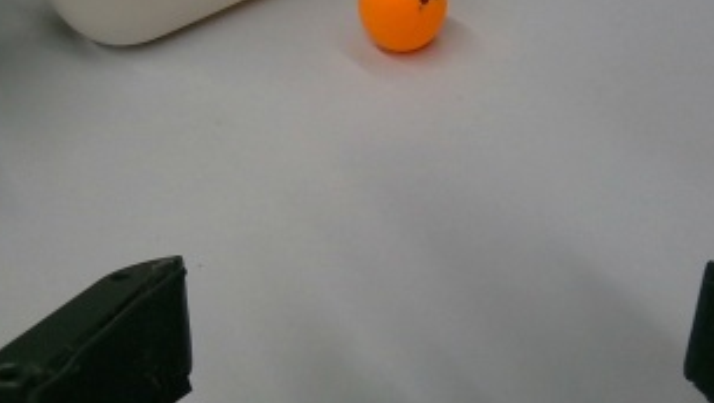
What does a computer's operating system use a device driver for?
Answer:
To communicate with hardware
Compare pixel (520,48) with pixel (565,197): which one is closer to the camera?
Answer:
pixel (565,197)
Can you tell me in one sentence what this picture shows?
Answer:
A bright orange ball with a dark mark and part of a smooth off-white object sit on a pale surface, with the dark jaws of a gripper at the lower edges.
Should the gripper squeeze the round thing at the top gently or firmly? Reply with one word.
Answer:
Gently
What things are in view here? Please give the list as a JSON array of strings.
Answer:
["orange ball", "off-white rounded object", "dark gripper jaws", "pale surface"]
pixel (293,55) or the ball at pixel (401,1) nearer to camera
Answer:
ball at pixel (401,1)
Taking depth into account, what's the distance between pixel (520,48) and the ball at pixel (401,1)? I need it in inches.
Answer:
2.5
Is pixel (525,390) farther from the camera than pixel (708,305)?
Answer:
yes
